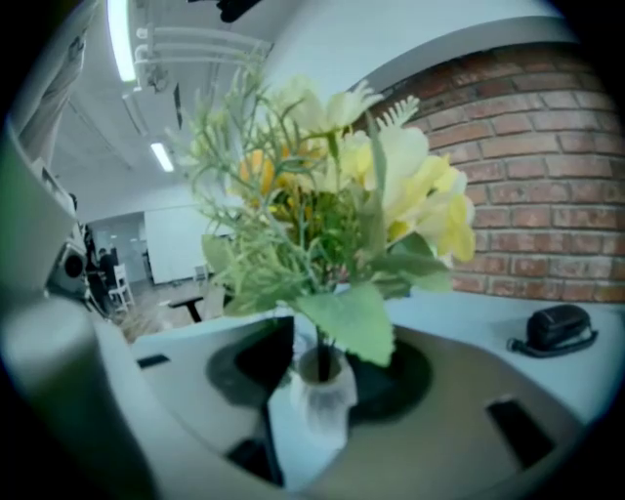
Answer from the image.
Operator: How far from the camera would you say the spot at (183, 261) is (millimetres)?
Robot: 3070 mm.
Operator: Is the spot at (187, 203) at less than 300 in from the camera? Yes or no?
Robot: Yes.
